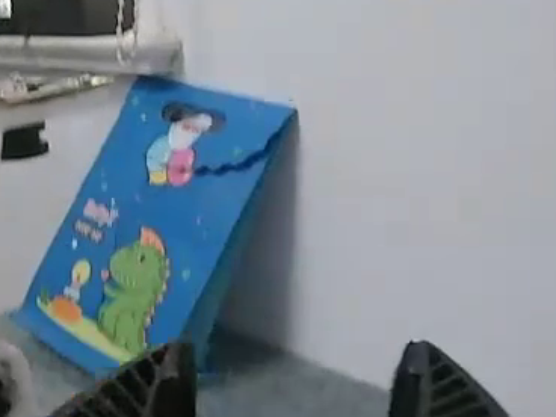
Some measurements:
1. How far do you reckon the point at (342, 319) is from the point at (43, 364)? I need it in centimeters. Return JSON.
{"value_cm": 25.6}
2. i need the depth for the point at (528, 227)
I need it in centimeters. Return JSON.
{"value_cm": 45.4}
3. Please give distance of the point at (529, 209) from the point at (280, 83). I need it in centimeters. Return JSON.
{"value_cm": 22.1}
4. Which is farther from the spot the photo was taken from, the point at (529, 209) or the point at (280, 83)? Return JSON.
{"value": "point at (280, 83)"}
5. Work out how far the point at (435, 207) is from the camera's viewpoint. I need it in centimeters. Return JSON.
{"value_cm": 49.2}
